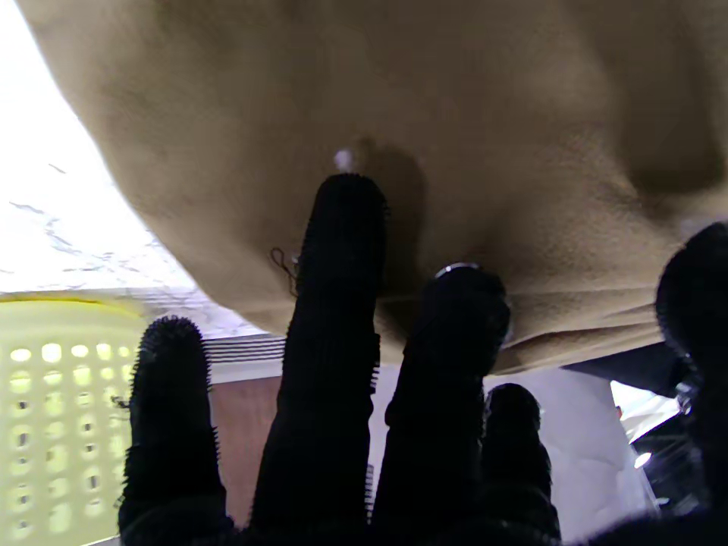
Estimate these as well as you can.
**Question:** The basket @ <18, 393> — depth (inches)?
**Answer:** 11.1 inches

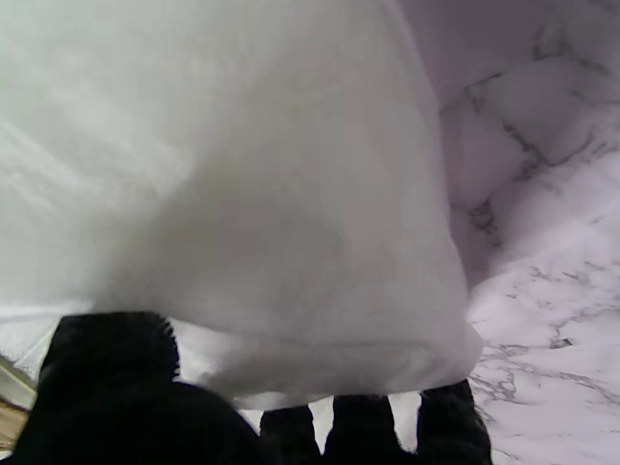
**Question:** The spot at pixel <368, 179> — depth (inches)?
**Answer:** 4.5 inches

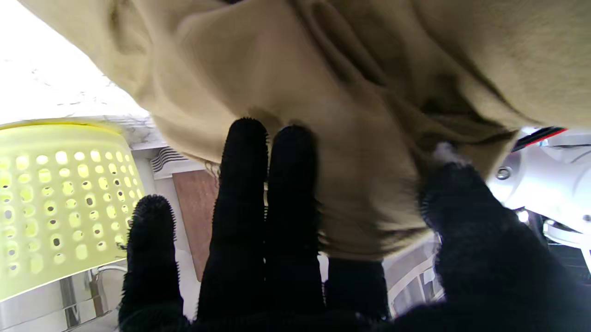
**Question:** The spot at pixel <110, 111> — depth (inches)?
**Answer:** 11.5 inches

